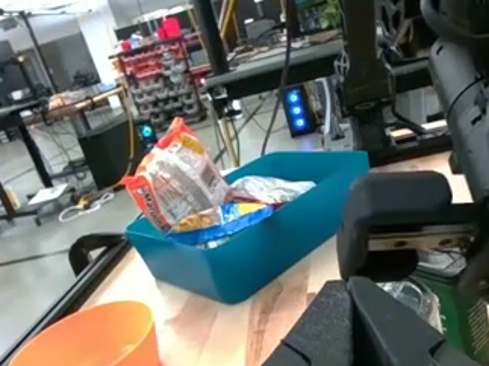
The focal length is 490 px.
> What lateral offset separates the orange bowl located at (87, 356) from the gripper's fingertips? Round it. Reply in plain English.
20 cm left, more or less.
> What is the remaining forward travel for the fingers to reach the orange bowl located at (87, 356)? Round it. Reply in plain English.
Approximately 27 cm.
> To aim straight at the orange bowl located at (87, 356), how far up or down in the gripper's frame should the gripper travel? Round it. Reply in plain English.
Target offset 21 cm down.
